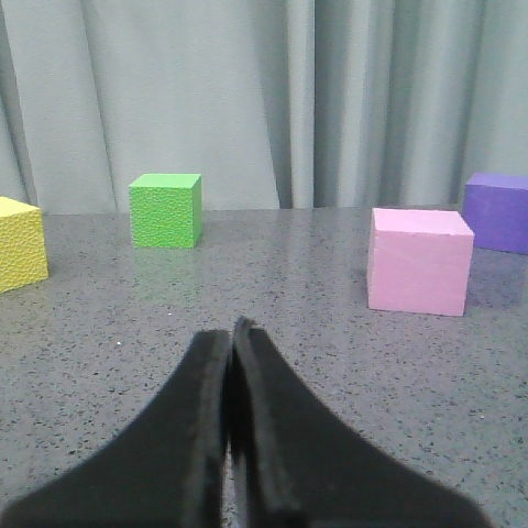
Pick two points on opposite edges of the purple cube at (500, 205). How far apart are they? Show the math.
Actual size ≈ 7.1 cm
Endpoints: (494, 248), (505, 175)
Apparent size = √((505 − 494)² + (248 − 175)²) = 74 px
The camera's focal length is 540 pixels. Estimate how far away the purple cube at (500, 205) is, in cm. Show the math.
Depth = focal length × actual size ÷ apparent size = 540 × 7.1 ÷ 74 = 51.8 cm
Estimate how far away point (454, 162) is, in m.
0.681
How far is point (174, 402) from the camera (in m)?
0.086
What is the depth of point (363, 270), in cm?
45.8
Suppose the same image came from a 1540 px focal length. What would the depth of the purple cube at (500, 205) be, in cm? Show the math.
Depth = focal length × actual size ÷ apparent size = 1540 × 7.1 ÷ 74 = 147.8 cm
